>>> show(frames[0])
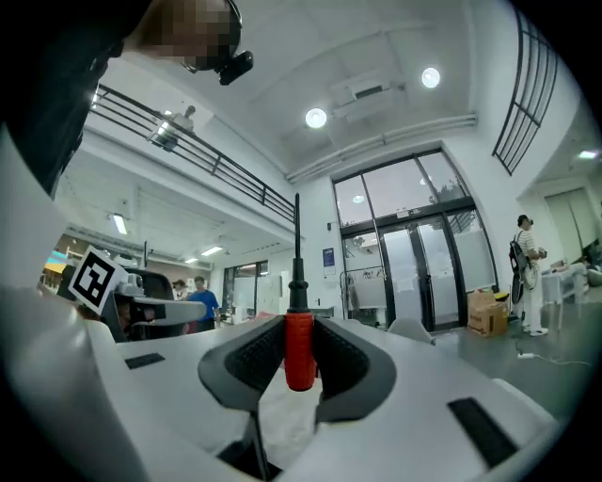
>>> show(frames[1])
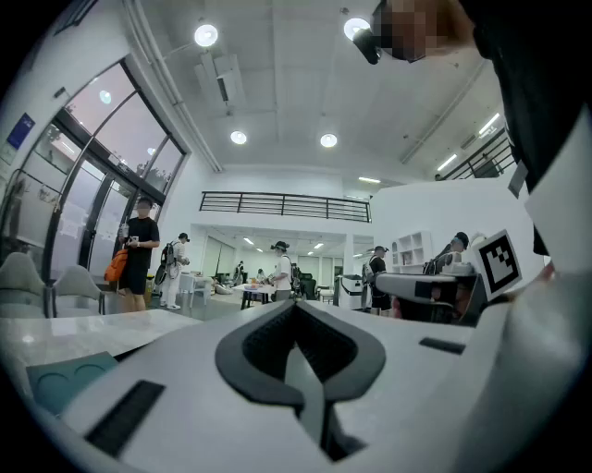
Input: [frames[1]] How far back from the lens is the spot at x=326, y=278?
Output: The camera sees the spot at x=326, y=278 at a depth of 6.90 m.
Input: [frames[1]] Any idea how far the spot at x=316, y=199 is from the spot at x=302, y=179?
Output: Going straight from the spot at x=316, y=199 to the spot at x=302, y=179 covers 1.02 m.
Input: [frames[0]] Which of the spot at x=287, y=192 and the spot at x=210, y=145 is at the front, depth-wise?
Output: The nearer to the camera, of the spot at x=287, y=192 and the spot at x=210, y=145, is the spot at x=210, y=145.
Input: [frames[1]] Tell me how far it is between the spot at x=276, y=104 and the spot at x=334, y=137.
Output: The distance separating the spot at x=276, y=104 and the spot at x=334, y=137 is roughly 2.05 m.
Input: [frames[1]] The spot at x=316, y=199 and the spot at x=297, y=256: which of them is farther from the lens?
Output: Of the spot at x=316, y=199 and the spot at x=297, y=256, the one with the larger depth is the spot at x=297, y=256.
